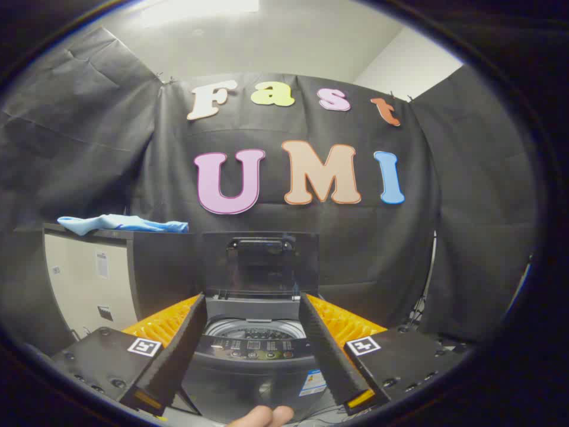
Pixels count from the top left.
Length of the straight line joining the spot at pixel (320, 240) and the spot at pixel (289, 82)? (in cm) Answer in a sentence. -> The Euclidean distance from the spot at pixel (320, 240) to the spot at pixel (289, 82) measures 98.4 cm.
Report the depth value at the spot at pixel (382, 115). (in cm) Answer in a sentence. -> From the viewpoint of this photo, the spot at pixel (382, 115) is 87.1 cm away.
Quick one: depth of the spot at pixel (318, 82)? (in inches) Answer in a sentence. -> The spot at pixel (318, 82) appears at a camera distance of 34.3 in.
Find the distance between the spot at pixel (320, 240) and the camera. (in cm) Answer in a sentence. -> Measured from the camera, the spot at pixel (320, 240) is 77.3 cm away.
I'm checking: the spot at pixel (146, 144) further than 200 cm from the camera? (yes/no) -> no
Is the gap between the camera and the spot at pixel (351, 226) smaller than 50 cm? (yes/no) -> no
